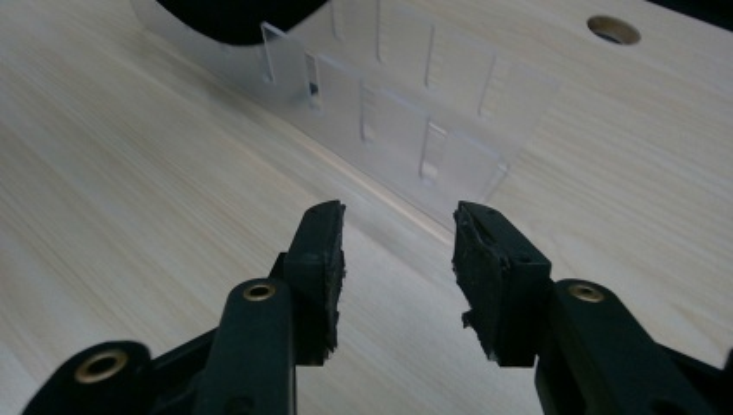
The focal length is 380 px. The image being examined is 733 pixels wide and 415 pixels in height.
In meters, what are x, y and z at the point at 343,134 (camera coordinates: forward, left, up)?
(0.217, 0.013, 0.042)

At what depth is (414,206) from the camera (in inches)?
8.64

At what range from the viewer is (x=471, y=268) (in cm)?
9.0

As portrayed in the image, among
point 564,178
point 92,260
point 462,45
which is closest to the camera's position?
point 92,260

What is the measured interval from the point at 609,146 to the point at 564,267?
0.364 ft

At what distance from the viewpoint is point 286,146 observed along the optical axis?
0.784 feet

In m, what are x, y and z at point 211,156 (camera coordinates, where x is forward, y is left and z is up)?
(0.230, 0.095, 0.031)

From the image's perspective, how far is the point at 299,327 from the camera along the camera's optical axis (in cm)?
7.6

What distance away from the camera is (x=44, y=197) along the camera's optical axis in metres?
0.205

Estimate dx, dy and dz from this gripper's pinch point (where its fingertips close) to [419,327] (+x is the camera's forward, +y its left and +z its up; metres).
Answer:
(0.069, -0.017, -0.052)

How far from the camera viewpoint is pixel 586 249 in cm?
21.2

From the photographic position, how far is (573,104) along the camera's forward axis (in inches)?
11.13

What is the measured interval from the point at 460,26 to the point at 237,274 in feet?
0.931

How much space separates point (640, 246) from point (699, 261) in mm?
33

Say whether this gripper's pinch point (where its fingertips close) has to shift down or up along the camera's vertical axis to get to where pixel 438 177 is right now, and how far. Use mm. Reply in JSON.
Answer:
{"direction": "up", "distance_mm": 21}

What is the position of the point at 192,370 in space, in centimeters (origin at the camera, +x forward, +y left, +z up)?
(6.4, 3.0, -2.8)

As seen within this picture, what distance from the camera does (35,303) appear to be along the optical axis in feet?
0.573

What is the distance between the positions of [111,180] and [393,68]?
189 millimetres

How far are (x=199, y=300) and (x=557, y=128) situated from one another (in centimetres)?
25.3

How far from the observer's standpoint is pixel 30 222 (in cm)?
19.7

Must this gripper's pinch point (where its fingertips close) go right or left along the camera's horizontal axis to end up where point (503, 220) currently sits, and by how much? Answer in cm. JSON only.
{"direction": "right", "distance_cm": 2.4}

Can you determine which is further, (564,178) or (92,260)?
(564,178)

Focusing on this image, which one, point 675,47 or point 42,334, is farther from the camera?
point 675,47

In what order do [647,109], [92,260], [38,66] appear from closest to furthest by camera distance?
[92,260] → [38,66] → [647,109]

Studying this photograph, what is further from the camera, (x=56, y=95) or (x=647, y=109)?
(x=647, y=109)

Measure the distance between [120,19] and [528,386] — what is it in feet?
1.248

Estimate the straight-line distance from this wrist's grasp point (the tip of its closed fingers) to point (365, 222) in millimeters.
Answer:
100
